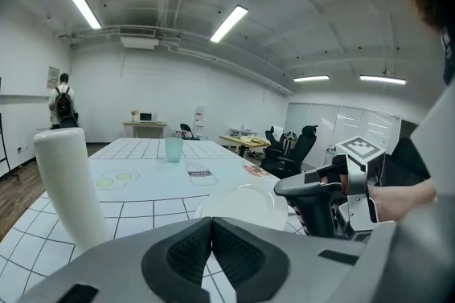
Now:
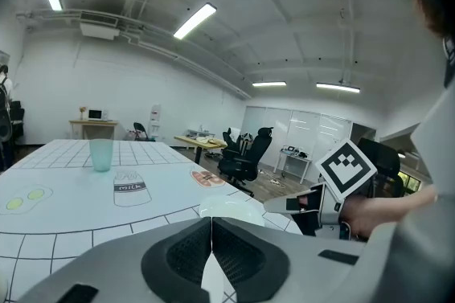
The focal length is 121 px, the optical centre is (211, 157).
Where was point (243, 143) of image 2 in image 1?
[286, 142]
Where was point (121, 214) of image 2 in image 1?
[199, 189]
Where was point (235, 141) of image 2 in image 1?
[278, 139]
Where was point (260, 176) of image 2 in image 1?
hidden
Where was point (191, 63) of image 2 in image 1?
[230, 64]
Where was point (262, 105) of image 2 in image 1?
[306, 101]
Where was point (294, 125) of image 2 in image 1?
[341, 123]
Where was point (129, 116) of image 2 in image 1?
[175, 117]
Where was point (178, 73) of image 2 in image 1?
[218, 75]
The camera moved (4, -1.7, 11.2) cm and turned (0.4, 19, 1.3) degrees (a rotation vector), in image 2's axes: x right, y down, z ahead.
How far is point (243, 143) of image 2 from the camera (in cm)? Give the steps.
In image 1: (286, 142)
Lens distortion: too large to triangulate
Depth ~ 475.9 cm
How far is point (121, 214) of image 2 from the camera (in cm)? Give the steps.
In image 1: (199, 189)
Lens distortion: too large to triangulate
Depth ~ 19.8 cm
